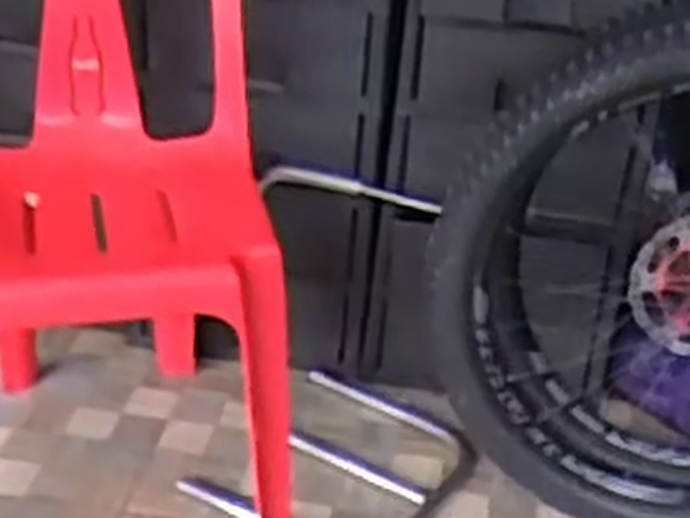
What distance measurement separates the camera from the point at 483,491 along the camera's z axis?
1.781 meters

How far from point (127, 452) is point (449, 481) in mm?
442

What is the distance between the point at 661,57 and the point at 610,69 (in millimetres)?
58

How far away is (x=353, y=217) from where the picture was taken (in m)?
1.756

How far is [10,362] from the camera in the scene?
189.7cm

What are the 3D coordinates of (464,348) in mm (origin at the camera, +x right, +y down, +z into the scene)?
(148, 111, 1612)

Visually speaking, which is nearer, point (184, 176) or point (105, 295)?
point (105, 295)

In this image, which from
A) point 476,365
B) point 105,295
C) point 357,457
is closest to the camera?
point 105,295

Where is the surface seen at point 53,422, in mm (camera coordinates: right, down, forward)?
(-407, 228, 1871)

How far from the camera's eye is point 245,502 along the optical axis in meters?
1.729

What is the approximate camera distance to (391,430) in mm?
1883

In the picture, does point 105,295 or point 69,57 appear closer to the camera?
point 105,295

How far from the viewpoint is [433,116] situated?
1791 millimetres

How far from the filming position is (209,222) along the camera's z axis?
1.530 metres

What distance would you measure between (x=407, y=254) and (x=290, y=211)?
0.200m

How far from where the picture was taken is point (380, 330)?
75.69 inches

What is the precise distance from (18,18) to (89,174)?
0.345 m

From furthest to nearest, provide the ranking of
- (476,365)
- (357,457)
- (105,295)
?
1. (357,457)
2. (476,365)
3. (105,295)

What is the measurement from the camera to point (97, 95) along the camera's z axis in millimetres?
1654

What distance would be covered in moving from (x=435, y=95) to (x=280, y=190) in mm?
256

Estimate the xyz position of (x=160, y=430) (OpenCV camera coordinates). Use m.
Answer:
(-0.257, 0.238, 1.850)

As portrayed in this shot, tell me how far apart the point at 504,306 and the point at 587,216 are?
0.210 m
